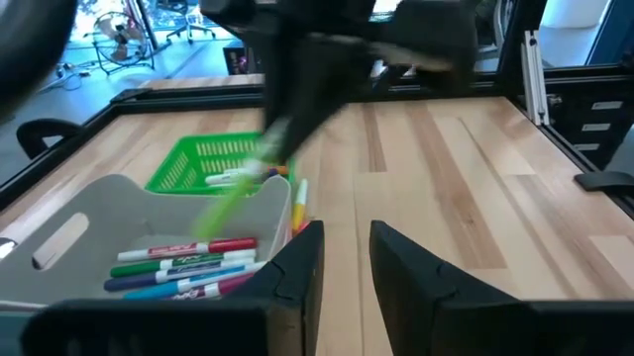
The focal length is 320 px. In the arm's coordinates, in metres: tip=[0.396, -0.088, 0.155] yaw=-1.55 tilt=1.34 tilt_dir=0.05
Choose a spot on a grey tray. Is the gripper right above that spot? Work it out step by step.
Grey tray: pixel (149, 220)
Going straight down, the gripper lands: below the image
Offset right in the image ≈ -0.204 m
Offset up in the image ≈ 0.174 m
Image right, in the arm's axes = (cos(yaw), sin(yaw)) = (cos(-1.55), sin(-1.55)) = (0.021, -1.000)
Image up, in the arm's axes = (-sin(yaw), cos(yaw)) = (1.000, 0.021)
Move = offset right · image right + offset up · image up = -0.204 · (0.021, -1.000) + 0.174 · (1.000, 0.021) = (0.170, 0.208) m
Goal = tip + move = (0.396, -0.088) + (0.170, 0.208) = (0.566, 0.120) m
Length of the move = √(0.170² + 0.208²) = 0.269 m
Lined up (within 0.02 m)? 0.269 ≥ 0.02, so no
